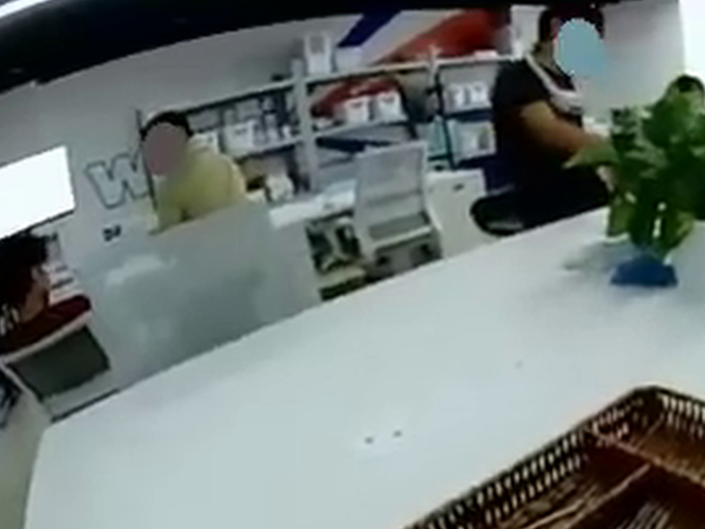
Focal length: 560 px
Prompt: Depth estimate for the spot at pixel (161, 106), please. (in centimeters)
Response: Estimated at 449.7 centimeters.

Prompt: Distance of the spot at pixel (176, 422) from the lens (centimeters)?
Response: The depth is 80.4 centimeters.

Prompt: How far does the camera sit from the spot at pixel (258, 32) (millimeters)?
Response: The camera is 4680 millimeters from the spot at pixel (258, 32).

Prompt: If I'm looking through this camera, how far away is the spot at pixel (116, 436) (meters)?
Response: 0.816 meters.

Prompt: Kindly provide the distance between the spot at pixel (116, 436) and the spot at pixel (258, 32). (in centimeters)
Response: Close to 454.5 centimeters.

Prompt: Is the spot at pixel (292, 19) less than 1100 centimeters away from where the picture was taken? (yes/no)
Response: yes

